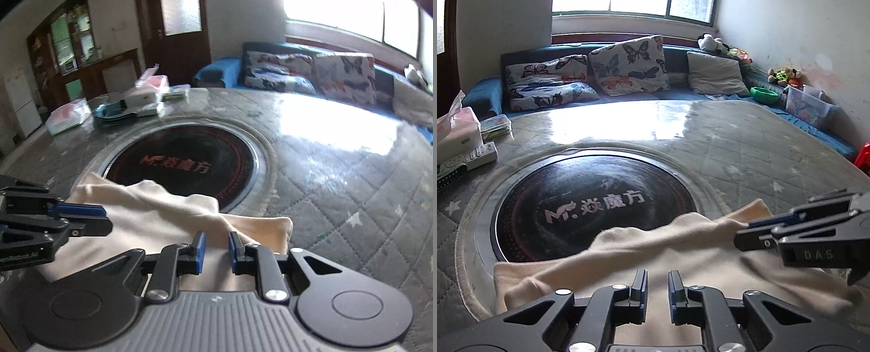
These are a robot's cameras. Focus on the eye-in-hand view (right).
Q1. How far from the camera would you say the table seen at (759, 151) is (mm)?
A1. approx. 463 mm

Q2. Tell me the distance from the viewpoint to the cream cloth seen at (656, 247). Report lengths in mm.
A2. approx. 206 mm

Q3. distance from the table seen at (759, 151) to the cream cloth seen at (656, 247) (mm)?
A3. approx. 344 mm

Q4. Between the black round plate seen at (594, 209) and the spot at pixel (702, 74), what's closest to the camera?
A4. the black round plate seen at (594, 209)

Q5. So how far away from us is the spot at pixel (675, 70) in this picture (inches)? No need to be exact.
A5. approx. 88 in

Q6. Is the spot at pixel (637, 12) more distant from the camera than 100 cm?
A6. yep

